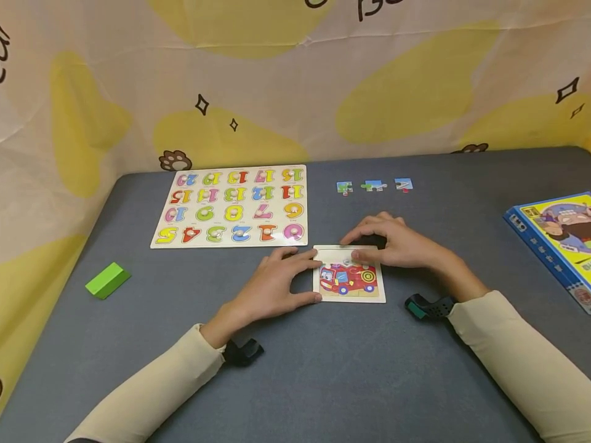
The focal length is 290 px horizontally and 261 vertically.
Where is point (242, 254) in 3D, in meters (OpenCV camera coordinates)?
(-0.096, 0.066, 0.521)

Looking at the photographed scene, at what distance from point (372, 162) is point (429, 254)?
0.975 feet

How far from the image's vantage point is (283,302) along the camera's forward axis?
1.324 feet

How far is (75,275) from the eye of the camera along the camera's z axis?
1.714 ft

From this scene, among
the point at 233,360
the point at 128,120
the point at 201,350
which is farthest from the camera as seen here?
the point at 128,120

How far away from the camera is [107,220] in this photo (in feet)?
1.935

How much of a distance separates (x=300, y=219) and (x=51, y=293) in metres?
0.471

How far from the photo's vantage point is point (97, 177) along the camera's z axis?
0.551 m

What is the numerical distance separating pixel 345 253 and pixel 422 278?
0.125 metres

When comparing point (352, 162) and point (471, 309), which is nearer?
point (471, 309)

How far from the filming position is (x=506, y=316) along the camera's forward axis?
14.02 inches

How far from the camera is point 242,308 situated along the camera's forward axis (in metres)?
0.379

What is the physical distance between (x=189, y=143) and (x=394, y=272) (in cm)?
49.0

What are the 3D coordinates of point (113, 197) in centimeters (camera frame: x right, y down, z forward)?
(-41.2, -5.9, 63.3)

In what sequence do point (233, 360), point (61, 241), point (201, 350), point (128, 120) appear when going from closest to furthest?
point (201, 350) < point (233, 360) < point (61, 241) < point (128, 120)

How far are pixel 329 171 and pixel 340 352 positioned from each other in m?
0.390

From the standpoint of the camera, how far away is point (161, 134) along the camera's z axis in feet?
1.924

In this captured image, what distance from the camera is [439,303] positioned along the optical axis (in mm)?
412

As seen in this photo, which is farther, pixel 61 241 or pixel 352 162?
pixel 352 162

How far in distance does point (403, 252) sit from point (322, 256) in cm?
13.5

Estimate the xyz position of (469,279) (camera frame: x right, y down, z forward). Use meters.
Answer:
(0.223, 0.083, 0.389)

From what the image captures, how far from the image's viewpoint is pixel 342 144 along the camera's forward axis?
605mm
